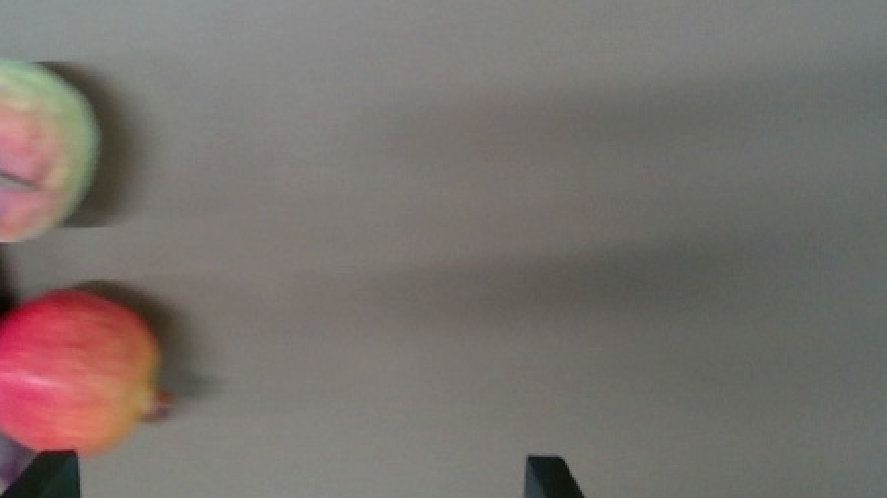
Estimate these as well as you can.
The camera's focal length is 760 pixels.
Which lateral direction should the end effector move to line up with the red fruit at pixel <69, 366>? Left.
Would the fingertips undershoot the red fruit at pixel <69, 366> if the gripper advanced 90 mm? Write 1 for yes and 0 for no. 1
